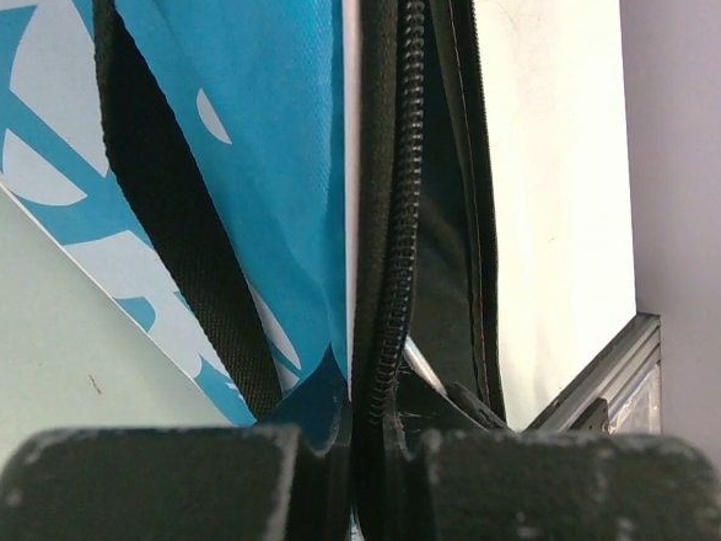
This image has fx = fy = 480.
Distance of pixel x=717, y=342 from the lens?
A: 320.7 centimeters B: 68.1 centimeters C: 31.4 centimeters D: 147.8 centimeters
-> B
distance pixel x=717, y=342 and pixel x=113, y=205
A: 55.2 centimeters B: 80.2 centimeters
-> B
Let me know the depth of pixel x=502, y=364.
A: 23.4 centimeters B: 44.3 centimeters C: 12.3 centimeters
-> B
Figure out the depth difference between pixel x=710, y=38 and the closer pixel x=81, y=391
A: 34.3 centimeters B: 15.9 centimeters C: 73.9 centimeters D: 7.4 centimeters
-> A
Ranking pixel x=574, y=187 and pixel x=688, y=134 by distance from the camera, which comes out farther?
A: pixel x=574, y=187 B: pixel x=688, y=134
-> B
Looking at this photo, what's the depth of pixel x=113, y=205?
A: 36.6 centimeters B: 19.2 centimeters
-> B
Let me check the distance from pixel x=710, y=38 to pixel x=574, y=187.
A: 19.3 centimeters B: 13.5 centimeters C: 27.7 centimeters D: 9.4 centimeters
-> C
